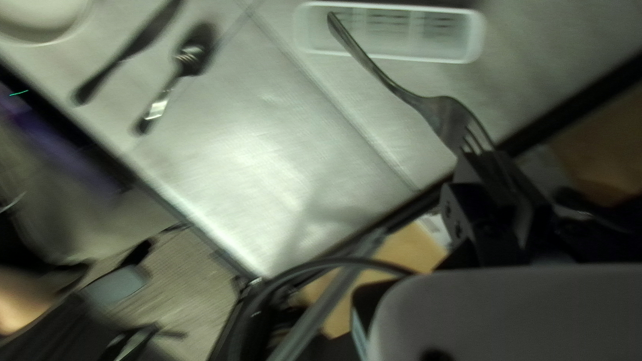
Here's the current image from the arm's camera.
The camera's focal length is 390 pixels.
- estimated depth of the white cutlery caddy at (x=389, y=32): 36 centimetres
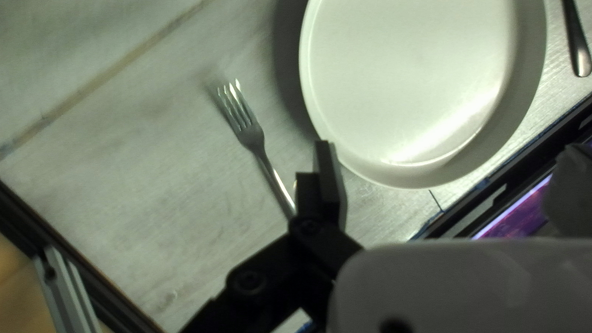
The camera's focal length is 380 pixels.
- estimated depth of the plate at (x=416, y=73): 36 centimetres
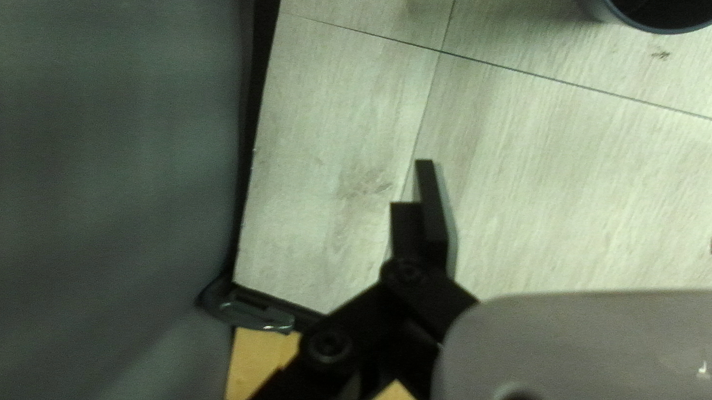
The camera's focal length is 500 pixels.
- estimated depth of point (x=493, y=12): 42 centimetres
